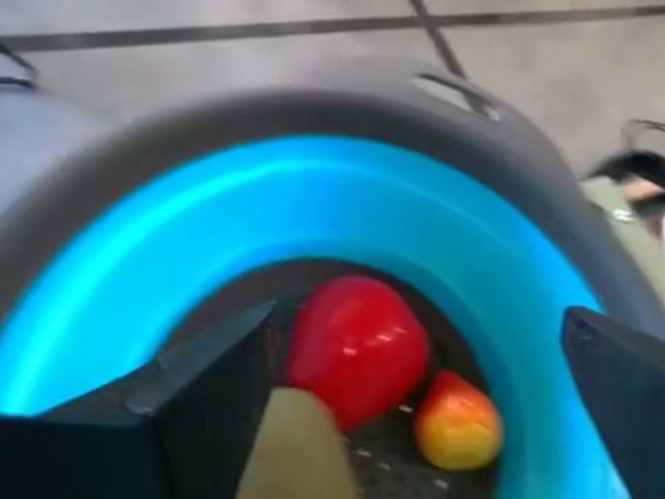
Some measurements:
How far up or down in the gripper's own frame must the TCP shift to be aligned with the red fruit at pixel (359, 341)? down 3.2 cm
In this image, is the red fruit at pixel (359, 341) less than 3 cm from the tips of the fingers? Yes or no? no
